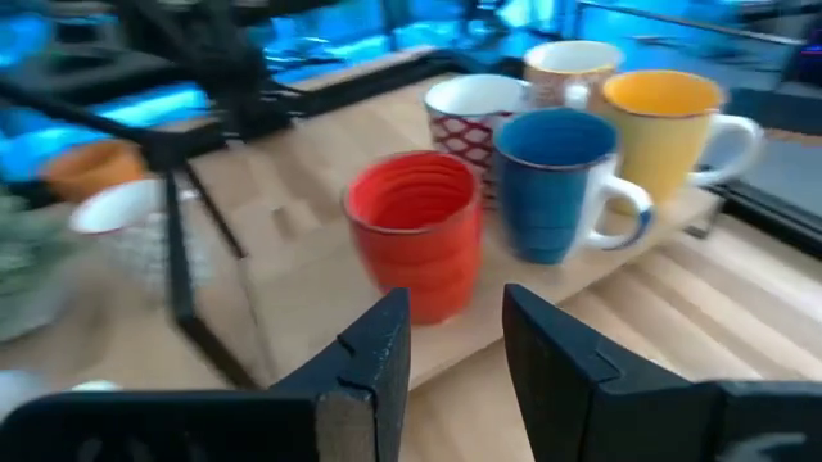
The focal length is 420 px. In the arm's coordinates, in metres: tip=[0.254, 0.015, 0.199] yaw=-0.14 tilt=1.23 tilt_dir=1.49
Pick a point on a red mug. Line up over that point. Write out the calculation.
Red mug: at (418, 231)
Going straight down, the gripper lands: below the picture
Gap right in the picture ~ -0.021 m
Gap up in the picture ~ 0.106 m
Picture right, in the arm's axes = (cos(yaw), sin(yaw)) = (cos(-0.14), sin(-0.14)) = (0.990, -0.140)
Picture up, in the arm's axes = (-sin(yaw), cos(yaw)) = (0.140, 0.990)
Move = gap right * picture right + gap up * picture up = -0.021 * (0.990, -0.140) + 0.106 * (0.140, 0.990) = (-0.006, 0.108) m
New position = tip + move = (0.254, 0.015) + (-0.006, 0.108) = (0.248, 0.123) m
Distance to move = sqrt((-0.006)**2 + 0.108**2) = 0.108 m
Lined up to begin with (within 0.02 m)? 0.108 >= 0.02, so no
